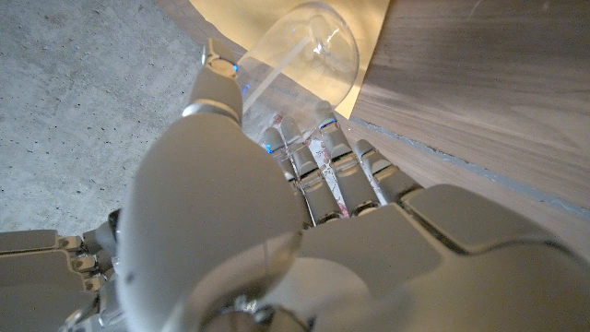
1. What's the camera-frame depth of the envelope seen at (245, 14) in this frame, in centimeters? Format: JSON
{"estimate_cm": 23.7}
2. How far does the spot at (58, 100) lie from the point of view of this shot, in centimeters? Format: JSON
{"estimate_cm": 55.3}
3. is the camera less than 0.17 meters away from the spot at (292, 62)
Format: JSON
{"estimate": true}
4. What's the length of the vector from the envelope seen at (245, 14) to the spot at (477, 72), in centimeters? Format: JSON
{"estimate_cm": 23.1}
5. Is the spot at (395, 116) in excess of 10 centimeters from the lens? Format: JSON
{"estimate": true}
